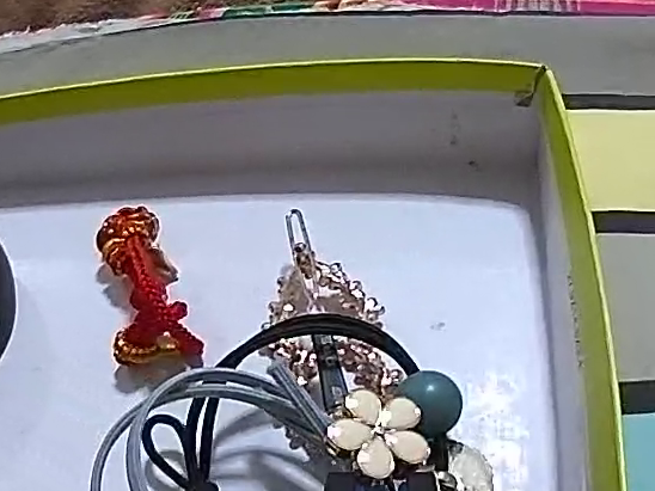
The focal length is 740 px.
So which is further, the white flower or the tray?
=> the tray
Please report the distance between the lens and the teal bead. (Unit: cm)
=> approximately 13.6 centimetres
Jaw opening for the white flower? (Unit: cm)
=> approximately 1.6 centimetres
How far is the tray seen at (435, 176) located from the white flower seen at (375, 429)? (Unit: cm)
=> approximately 8.8 centimetres
